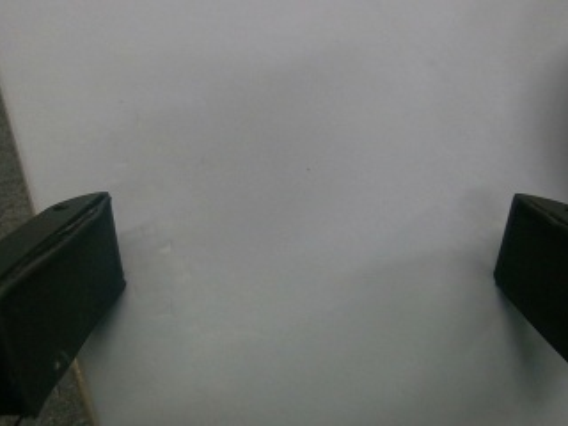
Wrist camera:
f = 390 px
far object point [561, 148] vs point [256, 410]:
point [561, 148]
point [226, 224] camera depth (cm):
10.7
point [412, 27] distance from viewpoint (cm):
13.3
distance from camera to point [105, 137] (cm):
11.6
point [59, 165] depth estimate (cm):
11.3
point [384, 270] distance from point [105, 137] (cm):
9.0
